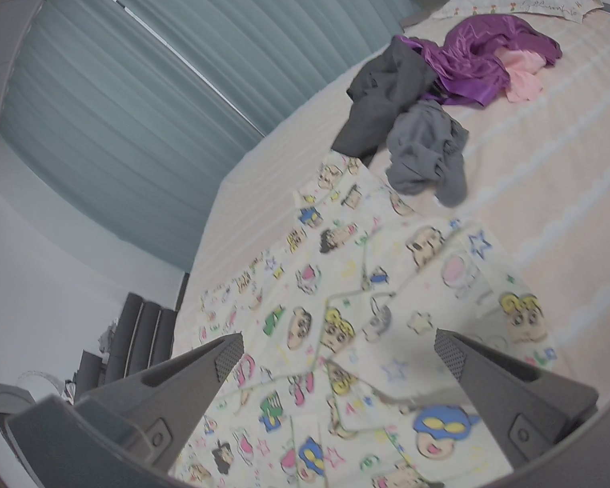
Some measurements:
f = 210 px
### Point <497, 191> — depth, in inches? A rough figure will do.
6 inches

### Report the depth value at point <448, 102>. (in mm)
262 millimeters

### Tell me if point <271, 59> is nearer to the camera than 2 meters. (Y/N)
Y

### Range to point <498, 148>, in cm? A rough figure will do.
17 centimeters

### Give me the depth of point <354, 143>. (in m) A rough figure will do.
0.32 meters

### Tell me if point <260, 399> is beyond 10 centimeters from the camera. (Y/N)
Y

